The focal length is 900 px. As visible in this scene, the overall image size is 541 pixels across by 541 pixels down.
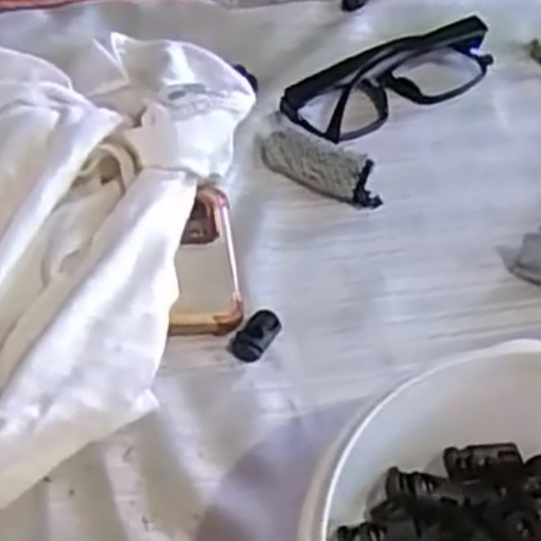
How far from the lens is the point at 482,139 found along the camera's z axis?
51.0cm

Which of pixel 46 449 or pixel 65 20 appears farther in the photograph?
pixel 65 20

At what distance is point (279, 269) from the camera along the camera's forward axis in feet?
1.401

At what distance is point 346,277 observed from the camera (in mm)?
427

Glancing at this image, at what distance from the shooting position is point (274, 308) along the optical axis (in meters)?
0.410

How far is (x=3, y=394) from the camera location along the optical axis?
0.326 metres

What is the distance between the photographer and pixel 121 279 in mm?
356

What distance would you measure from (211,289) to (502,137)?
208 millimetres

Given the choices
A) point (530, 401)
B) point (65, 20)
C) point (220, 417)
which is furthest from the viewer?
point (65, 20)

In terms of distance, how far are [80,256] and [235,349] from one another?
7.8cm

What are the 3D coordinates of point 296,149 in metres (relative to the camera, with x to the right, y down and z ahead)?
(0.013, -0.063, 0.469)

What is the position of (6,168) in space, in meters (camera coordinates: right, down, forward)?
(-0.119, -0.046, 0.401)

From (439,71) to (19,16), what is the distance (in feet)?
0.860

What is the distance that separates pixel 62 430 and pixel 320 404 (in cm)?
10.8

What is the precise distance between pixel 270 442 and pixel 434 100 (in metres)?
0.247

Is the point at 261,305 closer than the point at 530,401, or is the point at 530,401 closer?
the point at 530,401

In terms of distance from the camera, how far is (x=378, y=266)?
43.2 centimetres

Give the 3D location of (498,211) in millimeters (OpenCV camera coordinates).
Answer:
(116, -30, 472)

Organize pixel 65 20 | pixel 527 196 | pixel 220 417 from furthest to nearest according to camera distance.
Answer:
pixel 65 20 → pixel 527 196 → pixel 220 417

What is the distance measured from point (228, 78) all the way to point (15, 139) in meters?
0.115

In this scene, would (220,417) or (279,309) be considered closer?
(220,417)

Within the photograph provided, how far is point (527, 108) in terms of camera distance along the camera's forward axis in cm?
52.8

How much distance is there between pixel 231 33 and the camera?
527 mm
